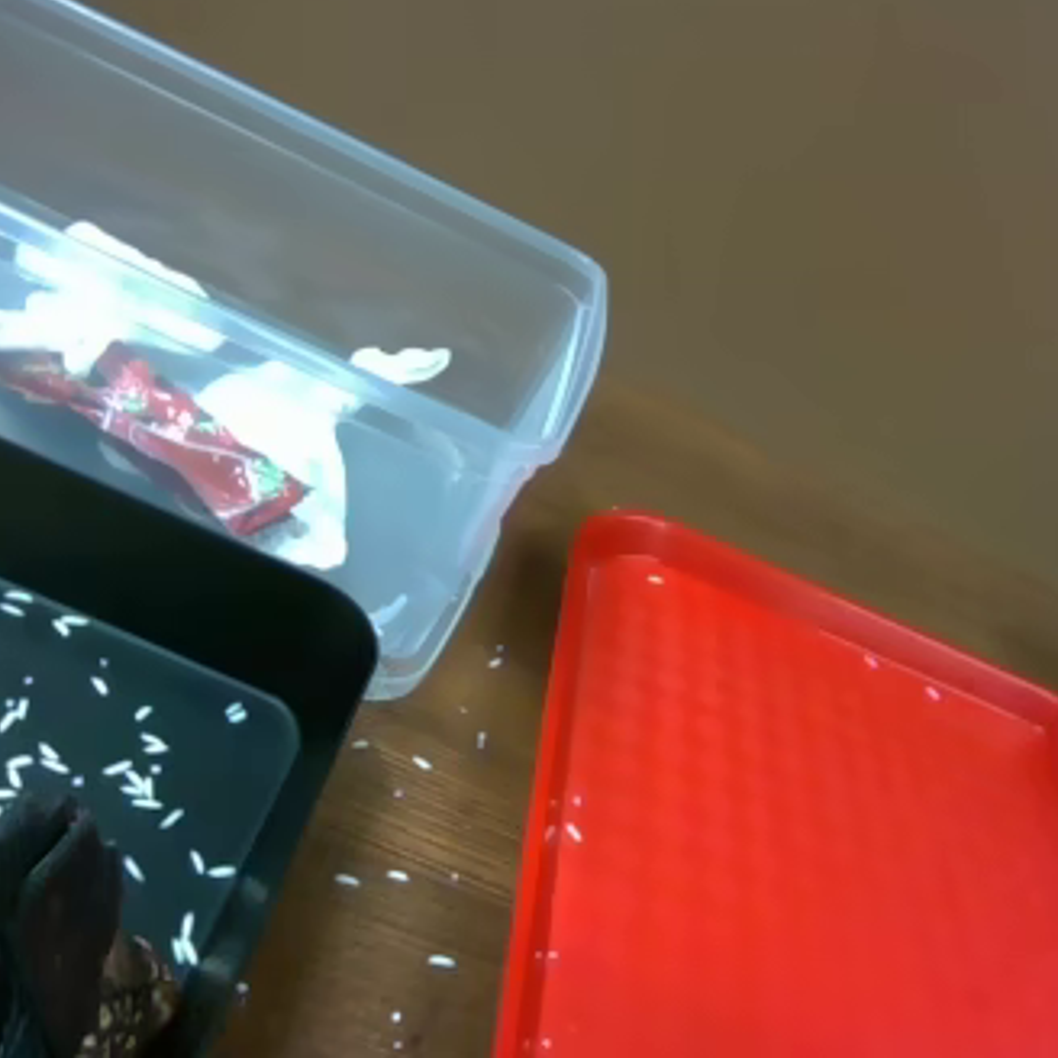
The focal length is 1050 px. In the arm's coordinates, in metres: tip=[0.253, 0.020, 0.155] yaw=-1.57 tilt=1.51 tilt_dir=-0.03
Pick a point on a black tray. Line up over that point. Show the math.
Black tray: pixel (246, 624)
Spot straight below the gripper: below the picture
Gap right in the picture ≈ -0.047 m
Gap up in the picture ≈ 0.179 m
Picture right, in the arm's axes = (cos(yaw), sin(yaw)) = (cos(-1.57), sin(-1.57)) = (0.001, -1.000)
Picture up, in the arm's axes = (-sin(yaw), cos(yaw)) = (1.000, 0.001)
Move = gap right × picture right + gap up × picture up = -0.047 × (0.001, -1.000) + 0.179 × (1.000, 0.001) = (0.179, 0.047) m
New position = tip + move = (0.253, 0.020) + (0.179, 0.047) = (0.432, 0.067) m
Length of the move = √(0.179² + 0.047²) = 0.185 m
Lined up to begin with (within 0.02 m)? 0.185 ≥ 0.02, so no
